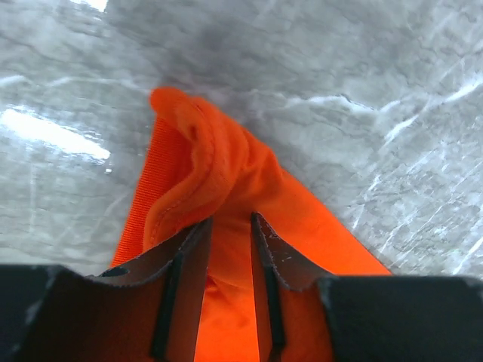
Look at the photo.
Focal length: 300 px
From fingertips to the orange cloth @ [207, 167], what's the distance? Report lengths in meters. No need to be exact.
I estimate 0.04 m.
